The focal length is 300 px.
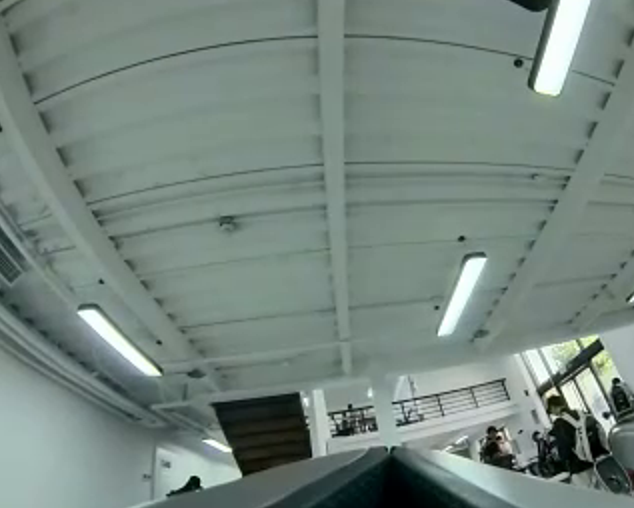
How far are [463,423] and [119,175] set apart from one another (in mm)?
6811

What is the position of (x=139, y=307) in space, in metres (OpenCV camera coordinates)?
(-1.462, 0.393, 2.357)

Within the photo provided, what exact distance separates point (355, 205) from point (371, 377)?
2387 mm

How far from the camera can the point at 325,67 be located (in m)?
1.318

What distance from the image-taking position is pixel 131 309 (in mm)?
2579

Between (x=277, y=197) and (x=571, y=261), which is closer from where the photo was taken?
(x=277, y=197)

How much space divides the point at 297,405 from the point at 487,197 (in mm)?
3559

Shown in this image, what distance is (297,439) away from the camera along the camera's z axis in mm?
3958

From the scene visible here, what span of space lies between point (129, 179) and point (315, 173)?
111.7 cm

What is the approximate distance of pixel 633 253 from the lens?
243.8cm

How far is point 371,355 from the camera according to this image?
3643 millimetres

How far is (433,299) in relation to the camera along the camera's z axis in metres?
2.835

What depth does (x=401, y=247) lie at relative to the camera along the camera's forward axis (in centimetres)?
229.5

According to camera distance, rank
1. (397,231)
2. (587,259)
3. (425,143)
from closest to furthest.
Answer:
(425,143)
(397,231)
(587,259)

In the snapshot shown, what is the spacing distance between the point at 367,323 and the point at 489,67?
8.084ft

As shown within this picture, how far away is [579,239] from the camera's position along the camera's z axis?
226.3cm

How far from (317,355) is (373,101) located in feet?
9.221

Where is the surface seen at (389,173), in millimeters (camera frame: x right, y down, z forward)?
(431, -511, 1827)

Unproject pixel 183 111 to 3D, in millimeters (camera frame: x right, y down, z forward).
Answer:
(-704, -738, 1509)

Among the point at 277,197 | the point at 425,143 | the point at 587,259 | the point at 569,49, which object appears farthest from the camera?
the point at 587,259

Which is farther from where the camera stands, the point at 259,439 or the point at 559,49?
the point at 259,439

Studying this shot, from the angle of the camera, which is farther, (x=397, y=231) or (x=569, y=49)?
(x=397, y=231)

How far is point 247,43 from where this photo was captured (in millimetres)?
1307
